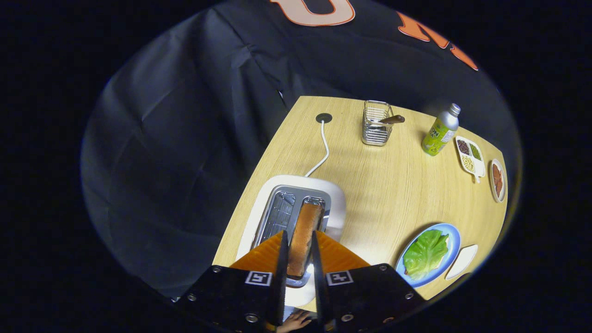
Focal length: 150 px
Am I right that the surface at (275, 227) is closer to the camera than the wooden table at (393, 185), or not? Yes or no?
Yes

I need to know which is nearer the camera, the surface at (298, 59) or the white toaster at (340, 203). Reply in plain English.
Comparing how far the surface at (298, 59) and the white toaster at (340, 203) are from the camera, the nearer is the white toaster at (340, 203).

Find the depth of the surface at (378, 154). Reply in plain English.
The z-distance from the camera to the surface at (378, 154) is 380mm.

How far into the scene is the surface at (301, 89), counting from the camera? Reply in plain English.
In this image, the depth of the surface at (301, 89) is roughly 767mm.

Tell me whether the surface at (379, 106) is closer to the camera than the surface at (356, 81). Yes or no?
Yes

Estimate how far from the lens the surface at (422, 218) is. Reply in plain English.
The camera sees the surface at (422, 218) at a depth of 263mm.

